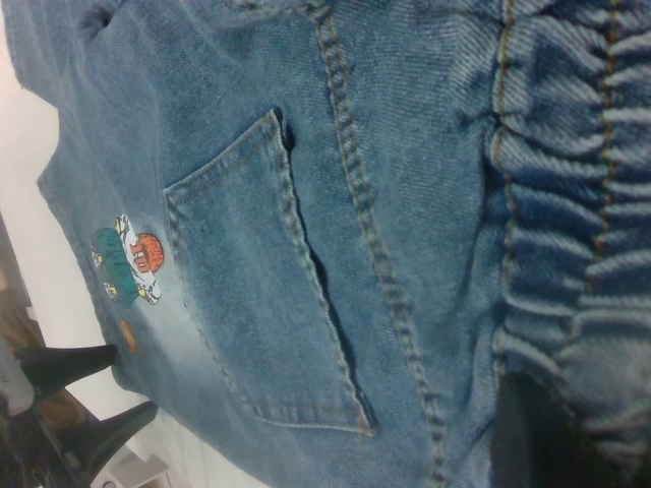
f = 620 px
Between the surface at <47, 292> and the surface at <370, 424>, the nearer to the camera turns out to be the surface at <370, 424>.
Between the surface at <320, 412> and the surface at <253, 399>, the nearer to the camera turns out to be the surface at <320, 412>.
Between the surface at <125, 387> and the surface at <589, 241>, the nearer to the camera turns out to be the surface at <589, 241>.
